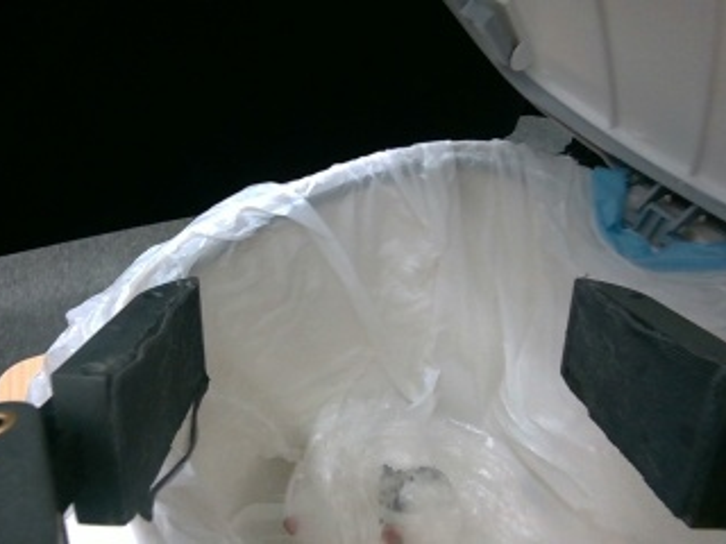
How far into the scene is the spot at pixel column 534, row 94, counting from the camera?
20.7 centimetres
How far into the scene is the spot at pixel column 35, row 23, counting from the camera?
77.5 centimetres
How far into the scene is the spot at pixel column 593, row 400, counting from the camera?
9.0 centimetres
